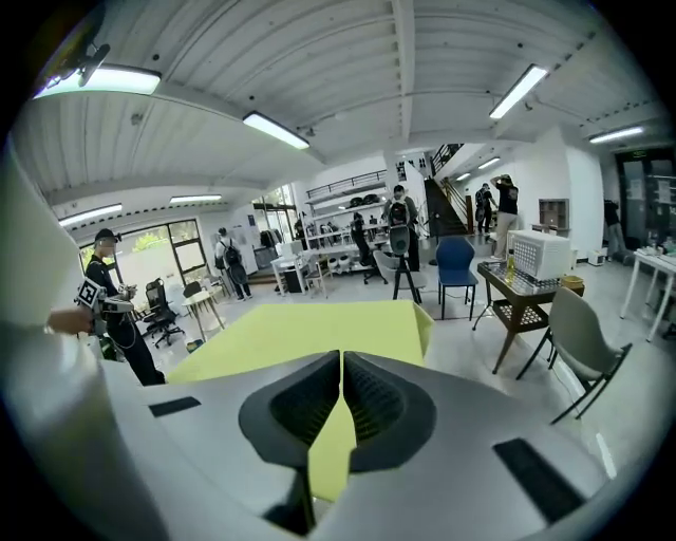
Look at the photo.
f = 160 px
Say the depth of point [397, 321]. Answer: 0.57 metres
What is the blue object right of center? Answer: a chair
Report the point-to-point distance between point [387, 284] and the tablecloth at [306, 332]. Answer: 2.85 metres
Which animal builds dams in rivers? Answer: the beaver
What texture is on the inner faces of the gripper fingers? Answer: ridged
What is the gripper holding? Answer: nothing
